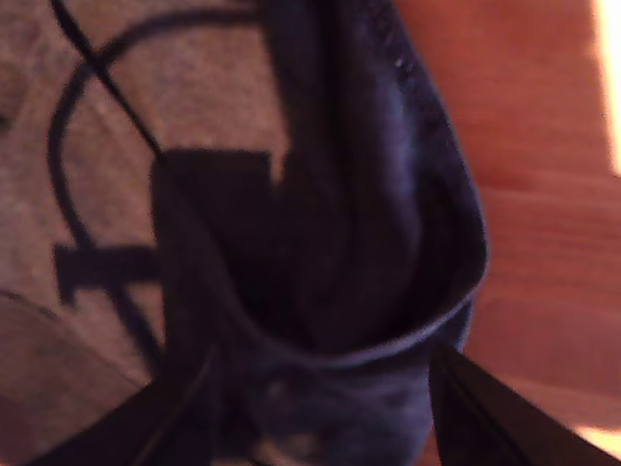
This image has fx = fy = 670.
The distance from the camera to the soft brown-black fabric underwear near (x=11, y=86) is 180 mm.
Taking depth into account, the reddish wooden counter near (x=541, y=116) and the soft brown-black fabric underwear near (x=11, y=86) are 135 mm apart.
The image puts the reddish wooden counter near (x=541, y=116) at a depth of 143 mm.
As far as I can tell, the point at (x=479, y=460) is 103 mm from the camera.
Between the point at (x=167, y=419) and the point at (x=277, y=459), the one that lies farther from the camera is the point at (x=277, y=459).
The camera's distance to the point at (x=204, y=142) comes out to 169 mm.
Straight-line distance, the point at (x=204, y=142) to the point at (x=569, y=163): 86 mm.
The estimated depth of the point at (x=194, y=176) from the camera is 173 mm.
